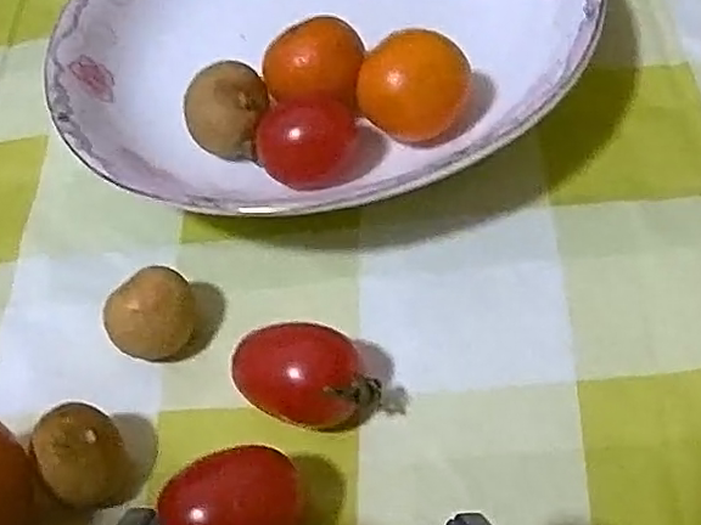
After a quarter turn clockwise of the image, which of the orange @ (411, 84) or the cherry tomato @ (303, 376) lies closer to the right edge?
the orange
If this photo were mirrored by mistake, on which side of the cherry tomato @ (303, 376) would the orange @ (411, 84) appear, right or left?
left
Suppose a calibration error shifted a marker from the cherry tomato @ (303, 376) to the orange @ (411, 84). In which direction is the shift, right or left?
right
